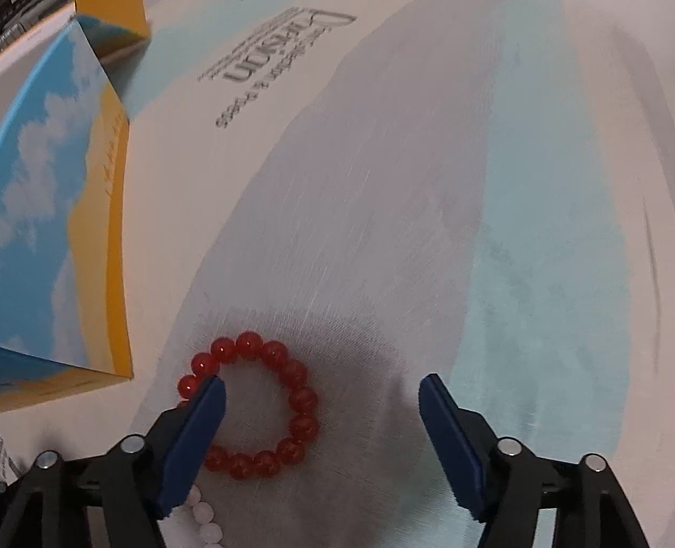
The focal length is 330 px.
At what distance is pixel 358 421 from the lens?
14.6 centimetres

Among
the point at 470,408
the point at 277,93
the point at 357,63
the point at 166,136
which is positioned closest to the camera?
the point at 470,408

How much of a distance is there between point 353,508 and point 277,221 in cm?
16.2

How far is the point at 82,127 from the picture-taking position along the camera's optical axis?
5.55 inches

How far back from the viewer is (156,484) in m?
0.06

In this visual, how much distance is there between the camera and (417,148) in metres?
0.21

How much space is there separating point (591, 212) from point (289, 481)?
0.948 ft

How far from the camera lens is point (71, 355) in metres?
0.10

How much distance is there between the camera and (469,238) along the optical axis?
0.19 metres

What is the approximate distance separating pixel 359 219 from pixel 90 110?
19.7 centimetres

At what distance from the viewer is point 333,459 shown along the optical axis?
0.456 feet

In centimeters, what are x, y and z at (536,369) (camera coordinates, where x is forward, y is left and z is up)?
(15.6, -11.5, -5.2)

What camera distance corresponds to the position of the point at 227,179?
0.20 meters

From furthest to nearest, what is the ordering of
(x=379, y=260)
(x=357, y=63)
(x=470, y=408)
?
(x=357, y=63) → (x=379, y=260) → (x=470, y=408)

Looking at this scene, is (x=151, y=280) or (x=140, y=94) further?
(x=140, y=94)

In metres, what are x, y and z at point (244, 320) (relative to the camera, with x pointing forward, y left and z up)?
(0.162, 0.048, -0.024)

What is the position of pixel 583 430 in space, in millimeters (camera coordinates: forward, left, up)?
(141, -153, -92)

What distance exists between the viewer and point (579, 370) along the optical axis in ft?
0.51

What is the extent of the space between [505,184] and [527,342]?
0.372ft

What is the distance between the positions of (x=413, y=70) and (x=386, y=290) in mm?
226

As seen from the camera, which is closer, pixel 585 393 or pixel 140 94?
pixel 585 393

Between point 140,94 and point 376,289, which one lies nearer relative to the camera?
point 376,289

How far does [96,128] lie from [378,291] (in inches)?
8.44
